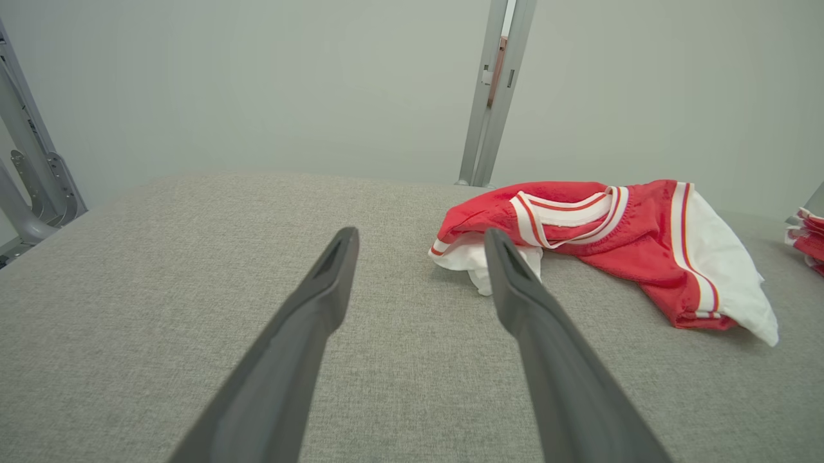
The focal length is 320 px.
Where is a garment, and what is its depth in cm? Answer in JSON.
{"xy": [645, 230], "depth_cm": 30.1}
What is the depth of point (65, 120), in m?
0.67
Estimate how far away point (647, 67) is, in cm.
63.6
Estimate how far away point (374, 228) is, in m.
0.32
